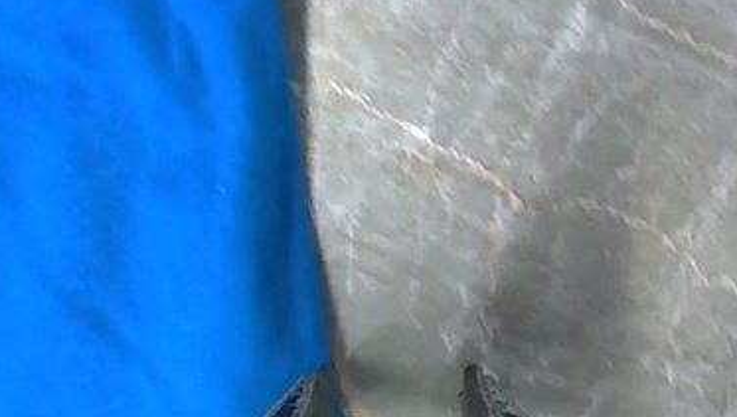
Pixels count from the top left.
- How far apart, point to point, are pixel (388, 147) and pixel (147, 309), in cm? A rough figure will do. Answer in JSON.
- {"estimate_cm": 5}
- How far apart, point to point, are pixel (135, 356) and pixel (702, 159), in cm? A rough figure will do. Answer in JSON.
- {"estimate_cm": 11}
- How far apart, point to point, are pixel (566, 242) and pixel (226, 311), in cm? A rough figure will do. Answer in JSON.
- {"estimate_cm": 6}
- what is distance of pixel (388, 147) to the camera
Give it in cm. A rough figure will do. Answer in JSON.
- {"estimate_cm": 15}
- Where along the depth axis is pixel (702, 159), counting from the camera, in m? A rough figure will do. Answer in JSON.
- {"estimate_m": 0.14}
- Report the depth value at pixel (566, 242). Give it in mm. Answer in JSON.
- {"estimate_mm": 144}
